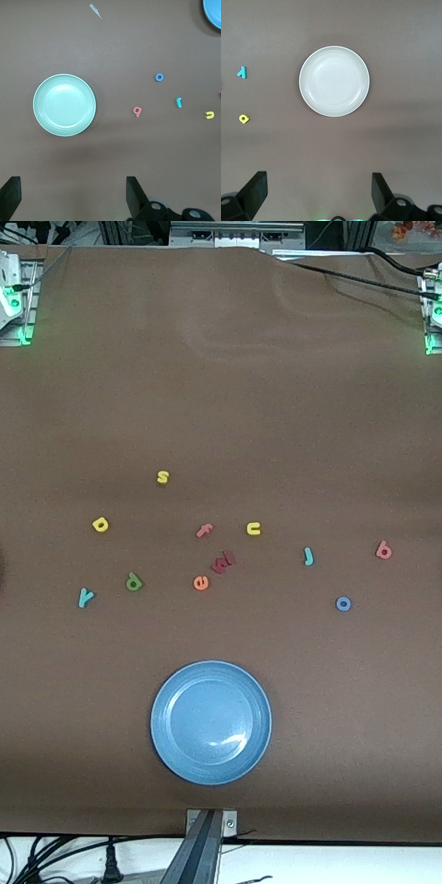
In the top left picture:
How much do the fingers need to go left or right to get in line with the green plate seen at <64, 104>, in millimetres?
Laterally, the green plate seen at <64, 104> lies away from the gripper tips by 59 millimetres left.
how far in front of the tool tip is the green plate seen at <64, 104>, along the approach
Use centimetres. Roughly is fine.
The approach-axis offset between the TCP and the green plate seen at <64, 104> is 42 centimetres.
